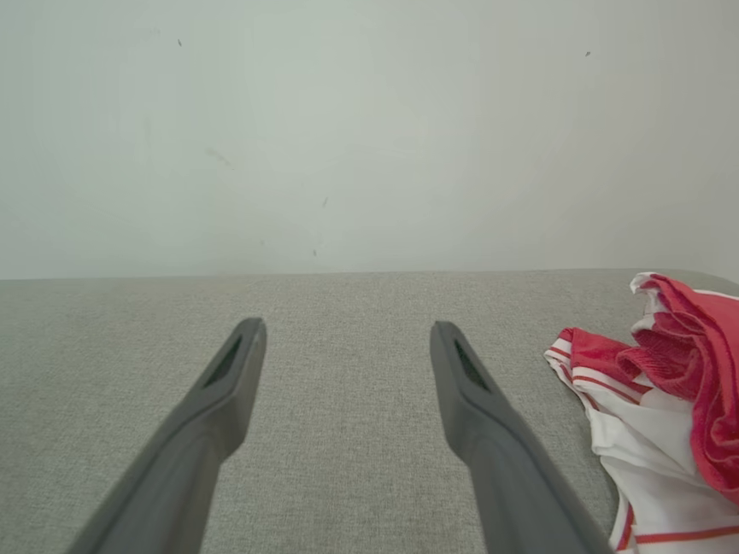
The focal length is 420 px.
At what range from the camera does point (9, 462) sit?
0.787ft

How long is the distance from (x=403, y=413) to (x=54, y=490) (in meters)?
0.214

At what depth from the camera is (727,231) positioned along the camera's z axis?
0.690 meters

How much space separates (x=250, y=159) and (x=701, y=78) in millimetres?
653

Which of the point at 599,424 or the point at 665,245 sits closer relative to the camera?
the point at 599,424

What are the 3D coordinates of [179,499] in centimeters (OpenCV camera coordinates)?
(-2.9, 3.3, 5.9)

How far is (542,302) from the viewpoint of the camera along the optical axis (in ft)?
1.283

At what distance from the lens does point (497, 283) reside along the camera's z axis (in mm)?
429

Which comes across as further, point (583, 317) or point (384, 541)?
point (583, 317)

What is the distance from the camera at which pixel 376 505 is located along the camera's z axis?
21.4 centimetres

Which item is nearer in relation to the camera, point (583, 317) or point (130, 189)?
point (583, 317)

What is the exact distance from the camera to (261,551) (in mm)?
195

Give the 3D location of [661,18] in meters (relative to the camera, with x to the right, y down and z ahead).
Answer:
(0.376, -0.334, 0.556)

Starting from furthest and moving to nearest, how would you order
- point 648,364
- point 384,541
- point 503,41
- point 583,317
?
1. point 503,41
2. point 583,317
3. point 648,364
4. point 384,541

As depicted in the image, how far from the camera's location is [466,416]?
84 millimetres

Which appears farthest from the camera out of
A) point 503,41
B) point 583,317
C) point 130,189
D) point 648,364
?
point 130,189

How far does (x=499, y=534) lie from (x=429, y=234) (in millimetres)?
662

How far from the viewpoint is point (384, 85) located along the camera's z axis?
608 millimetres

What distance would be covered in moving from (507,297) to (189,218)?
1.830ft

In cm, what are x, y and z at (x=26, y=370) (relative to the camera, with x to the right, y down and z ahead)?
(-27.8, 7.5, 31.4)

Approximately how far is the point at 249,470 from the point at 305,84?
544 millimetres

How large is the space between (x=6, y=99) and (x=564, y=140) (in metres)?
0.863

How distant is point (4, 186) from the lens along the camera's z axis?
699mm
